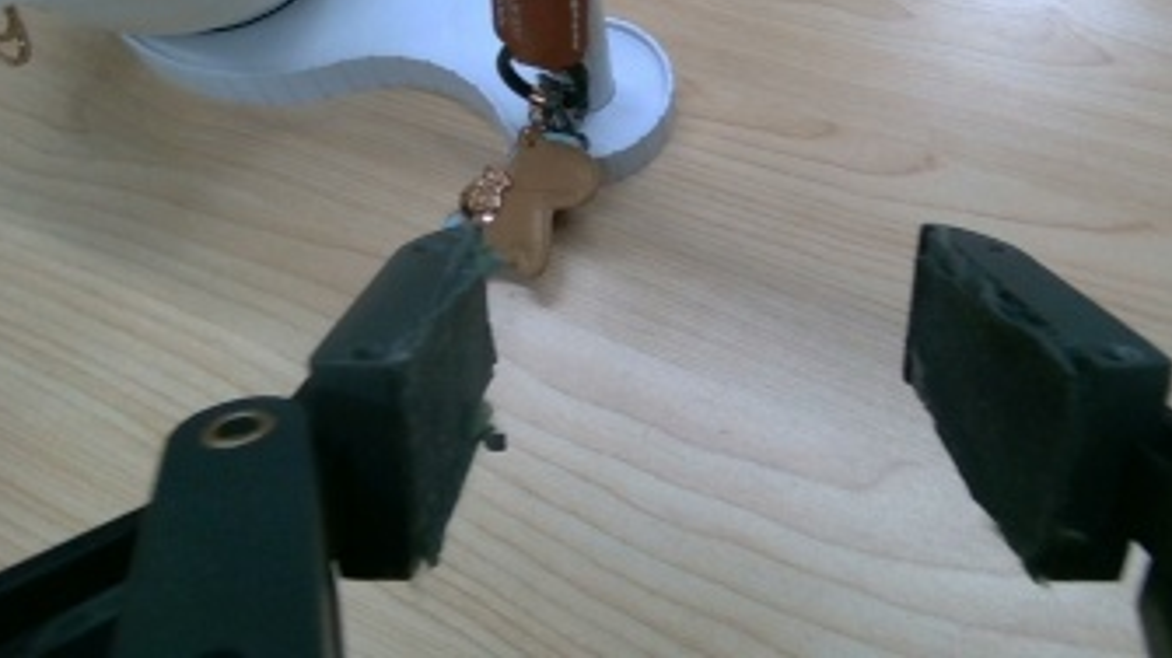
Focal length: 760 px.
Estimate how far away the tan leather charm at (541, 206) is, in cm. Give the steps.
Physical span ≈ 3.9 cm
Edges: (516, 269), (566, 146)
Span in pixels = √((566 − 516)² + (269 − 146)²) = 133 px
Distance = focal length × physical span / span in pixels = 760 × 3.9 / 133 = 22.3 cm
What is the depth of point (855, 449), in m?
0.203
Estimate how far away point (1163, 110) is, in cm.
24.7
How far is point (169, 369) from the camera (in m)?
0.224
